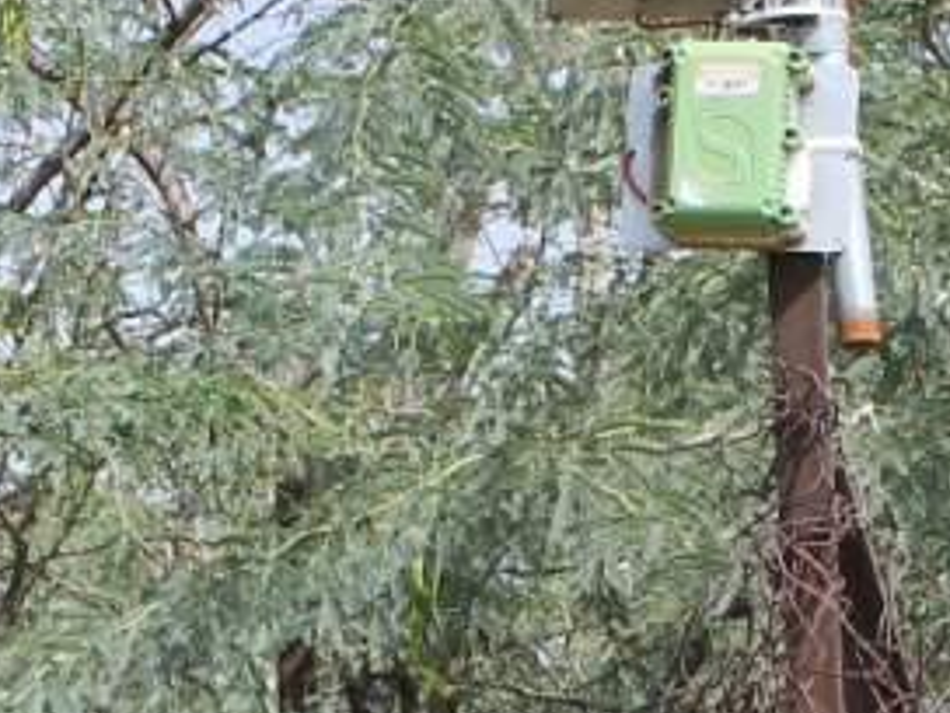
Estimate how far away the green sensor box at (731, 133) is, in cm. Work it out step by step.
Edge pixels: (731, 40), (731, 246)
Physical span: about 22.8 cm
Span in the image = 246 - 40 = 206 px
Focal length: about 2290 px
Depth = focal length * physical span / span in the image = 2290 * 22.8 / 206 = 253.5 cm
